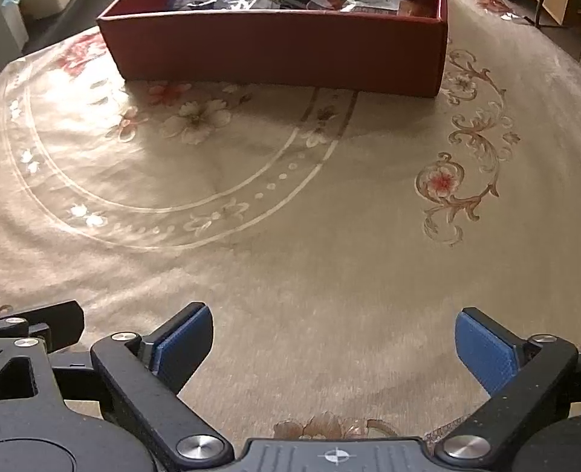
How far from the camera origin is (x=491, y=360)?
0.329 ft

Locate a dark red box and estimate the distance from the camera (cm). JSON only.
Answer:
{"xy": [277, 49], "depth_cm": 30.7}

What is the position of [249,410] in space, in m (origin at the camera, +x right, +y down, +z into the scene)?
(-0.022, 0.087, 0.213)

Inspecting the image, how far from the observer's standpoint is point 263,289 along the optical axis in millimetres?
249

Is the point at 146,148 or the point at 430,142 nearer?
the point at 430,142

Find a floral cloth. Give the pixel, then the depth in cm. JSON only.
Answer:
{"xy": [313, 213], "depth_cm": 27.2}

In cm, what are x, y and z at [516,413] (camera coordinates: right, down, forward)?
(3.6, 2.9, 6.2)

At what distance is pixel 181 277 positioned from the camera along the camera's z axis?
260 mm

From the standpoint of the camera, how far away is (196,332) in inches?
4.74

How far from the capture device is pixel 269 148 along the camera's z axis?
0.304 metres

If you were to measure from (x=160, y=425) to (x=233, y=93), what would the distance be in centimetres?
31.2

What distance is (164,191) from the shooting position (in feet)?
0.974

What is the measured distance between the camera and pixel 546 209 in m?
0.248

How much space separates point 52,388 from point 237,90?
12.12 inches

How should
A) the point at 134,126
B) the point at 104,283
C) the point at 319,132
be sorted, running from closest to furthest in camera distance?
1. the point at 104,283
2. the point at 319,132
3. the point at 134,126

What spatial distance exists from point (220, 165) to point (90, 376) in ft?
0.757

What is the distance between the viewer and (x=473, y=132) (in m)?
0.288

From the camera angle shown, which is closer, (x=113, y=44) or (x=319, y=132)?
(x=319, y=132)

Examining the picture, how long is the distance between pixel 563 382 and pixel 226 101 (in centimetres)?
31.4
